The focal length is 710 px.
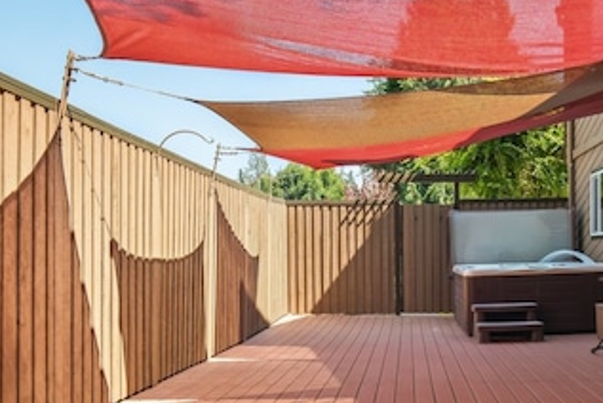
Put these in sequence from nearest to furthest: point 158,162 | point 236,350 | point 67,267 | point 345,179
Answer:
point 67,267
point 158,162
point 236,350
point 345,179

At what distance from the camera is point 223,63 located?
403cm

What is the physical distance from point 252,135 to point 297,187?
36.2 metres

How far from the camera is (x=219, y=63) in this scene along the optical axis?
4.03m

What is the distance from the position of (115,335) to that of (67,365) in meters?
0.68

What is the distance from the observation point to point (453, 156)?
1684 centimetres

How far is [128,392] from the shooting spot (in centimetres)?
481

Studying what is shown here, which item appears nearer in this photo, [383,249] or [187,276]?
[187,276]

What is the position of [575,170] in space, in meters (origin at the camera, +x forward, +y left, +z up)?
(10.51, -4.18, 0.50)

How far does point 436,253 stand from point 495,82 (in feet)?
23.0

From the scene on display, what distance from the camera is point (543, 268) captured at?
8015 millimetres

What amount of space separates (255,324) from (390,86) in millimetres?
9382

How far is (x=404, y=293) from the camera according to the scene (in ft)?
36.9

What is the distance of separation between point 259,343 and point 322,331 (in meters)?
1.23

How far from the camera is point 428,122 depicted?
17.1 feet

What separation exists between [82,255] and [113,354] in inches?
30.5

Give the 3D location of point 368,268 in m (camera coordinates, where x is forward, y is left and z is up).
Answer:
(11.34, -1.08, -1.09)

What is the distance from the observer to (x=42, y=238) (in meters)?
3.73

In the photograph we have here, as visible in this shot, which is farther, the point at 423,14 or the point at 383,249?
the point at 383,249

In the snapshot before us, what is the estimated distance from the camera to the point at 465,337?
7.92 metres

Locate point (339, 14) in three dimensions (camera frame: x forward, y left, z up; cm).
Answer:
(338, -19, 85)

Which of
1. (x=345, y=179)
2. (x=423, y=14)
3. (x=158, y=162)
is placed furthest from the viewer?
(x=345, y=179)

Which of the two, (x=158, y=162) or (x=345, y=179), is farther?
(x=345, y=179)
